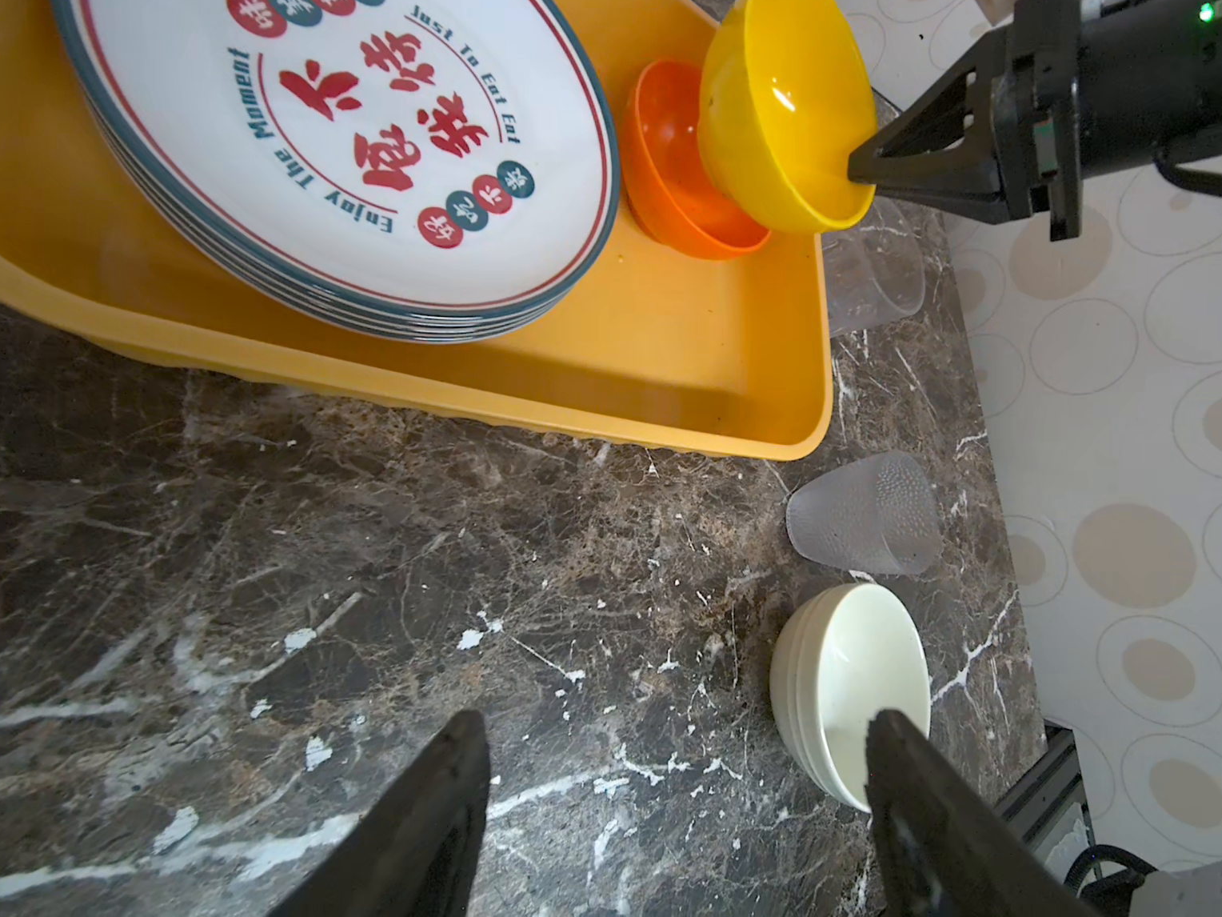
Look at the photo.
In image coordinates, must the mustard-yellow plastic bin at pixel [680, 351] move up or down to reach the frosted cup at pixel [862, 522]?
down
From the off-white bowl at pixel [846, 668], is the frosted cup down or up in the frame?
up
